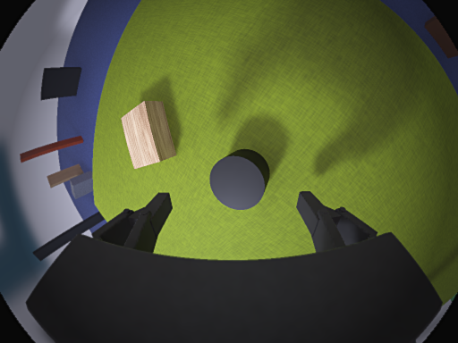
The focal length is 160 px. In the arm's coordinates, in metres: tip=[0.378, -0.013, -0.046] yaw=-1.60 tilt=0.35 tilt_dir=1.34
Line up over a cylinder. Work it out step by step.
Cylinder: at (240, 179)
Where the gripper would land: (238, 196)
Error right in the image ≈ 0.001 m
Error up in the image ≈ 0.014 m
Image right, in the arm's axes = (cos(yaw), sin(yaw)) = (cos(-1.60), sin(-1.60)) = (-0.029, -1.000)
Image up, in the arm's axes = (-sin(yaw), cos(yaw)) = (1.000, -0.029)
Move = error right · image right + error up · image up = 0.001 · (-0.029, -1.000) + 0.014 · (1.000, -0.029) = (0.014, -0.001) m
Target = tip + move = (0.378, -0.013) + (0.014, -0.001) = (0.392, -0.014) m
Distance to move = √(0.014² + (-0.001)²) = 0.014 m
Lined up before the move (within 0.02 m)? 0.014 < 0.02, so yes
